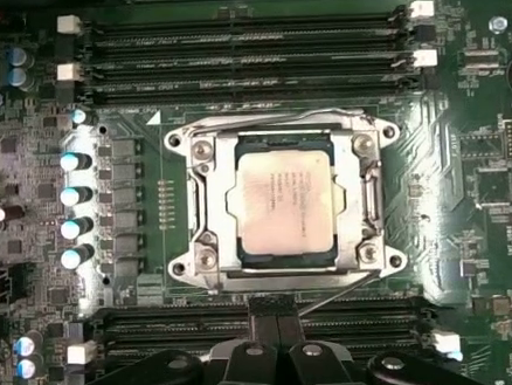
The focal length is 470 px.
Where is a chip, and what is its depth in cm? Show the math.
Position in the image: (283, 200)
Edge pixels: (281, 151), (281, 255)
Apparent span = 255 - 151 = 104 px
Actual span ≈ 4.3 cm
Distance from the camera = focal length × actual span / apparent span = 470 × 4.3 / 104 = 19.4 cm
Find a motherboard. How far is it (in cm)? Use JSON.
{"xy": [163, 163], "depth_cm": 20.5}
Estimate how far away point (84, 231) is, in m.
0.201
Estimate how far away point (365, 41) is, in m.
0.204
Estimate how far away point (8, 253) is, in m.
0.203
